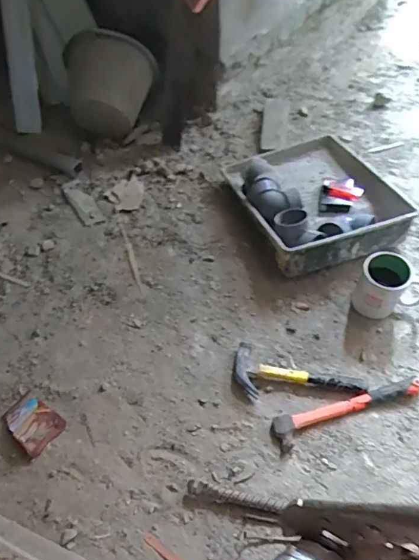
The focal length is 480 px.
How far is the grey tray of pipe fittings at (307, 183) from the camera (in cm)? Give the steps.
Endpoints: (222, 171), (417, 215)
Physical span ≈ 42.5 cm
Span in pixels = sqrt((417 - 222)^2 + (215 - 171)^2) = 200 px
Distance = focal length * physical span / span in pixels = 480 * 42.5 / 200 = 102.0 cm
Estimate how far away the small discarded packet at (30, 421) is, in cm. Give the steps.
Endpoints: (13, 405), (50, 442)
Physical span ≈ 9.0 cm
Span in pixels = sqrt((50 - 13)^2 + (442 - 405)^2) = 52 px
Distance = focal length * physical span / span in pixels = 480 * 9.0 / 52 = 83.1 cm
